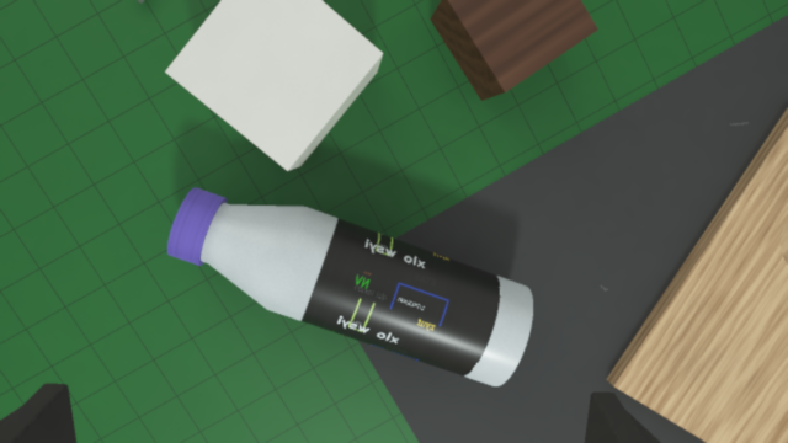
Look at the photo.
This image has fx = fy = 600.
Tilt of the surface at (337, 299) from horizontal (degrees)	11
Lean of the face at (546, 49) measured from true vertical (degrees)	90
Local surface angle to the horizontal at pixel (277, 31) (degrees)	0
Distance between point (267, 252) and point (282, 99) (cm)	5.9
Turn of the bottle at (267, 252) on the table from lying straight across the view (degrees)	21
